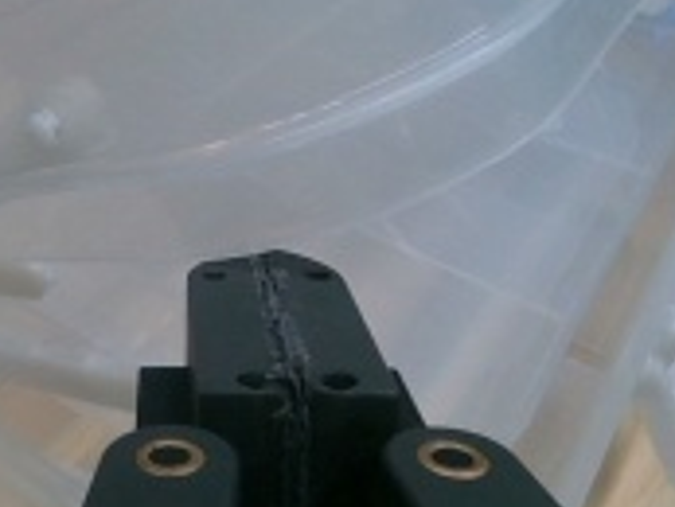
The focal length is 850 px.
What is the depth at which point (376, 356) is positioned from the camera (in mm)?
91

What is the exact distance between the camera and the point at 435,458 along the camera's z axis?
77mm

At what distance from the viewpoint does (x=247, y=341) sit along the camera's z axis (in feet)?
0.305

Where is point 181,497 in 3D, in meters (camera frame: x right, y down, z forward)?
(-0.013, 0.020, 0.066)

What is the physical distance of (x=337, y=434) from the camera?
0.273ft

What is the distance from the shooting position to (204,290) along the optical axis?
4.57 inches

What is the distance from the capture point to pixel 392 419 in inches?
3.33

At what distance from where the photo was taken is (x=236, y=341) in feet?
0.304

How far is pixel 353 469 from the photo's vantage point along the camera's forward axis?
0.275ft

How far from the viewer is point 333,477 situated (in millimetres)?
84
